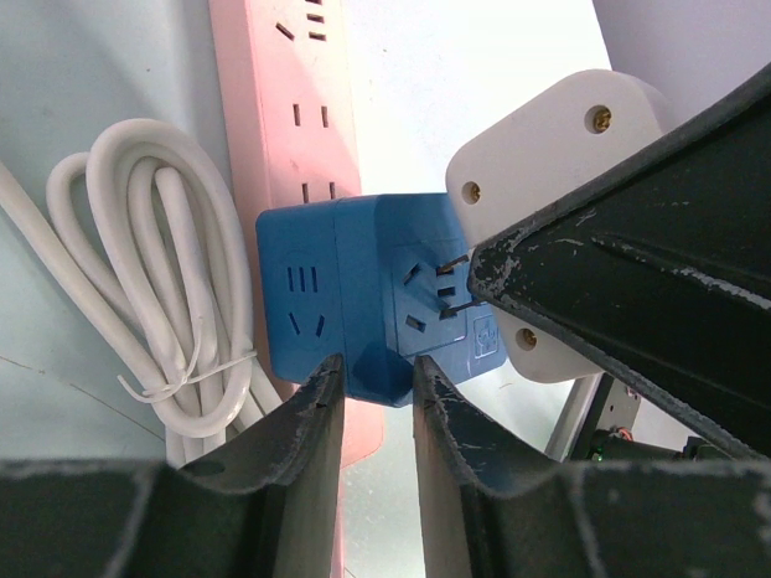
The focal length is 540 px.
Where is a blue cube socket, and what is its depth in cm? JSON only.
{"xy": [358, 292], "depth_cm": 14.9}
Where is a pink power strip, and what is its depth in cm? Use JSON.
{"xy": [279, 36], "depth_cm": 18.4}
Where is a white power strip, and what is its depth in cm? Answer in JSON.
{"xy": [585, 124], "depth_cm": 11.5}
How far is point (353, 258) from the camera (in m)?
0.148
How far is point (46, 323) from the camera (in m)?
0.161
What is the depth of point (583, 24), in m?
0.407
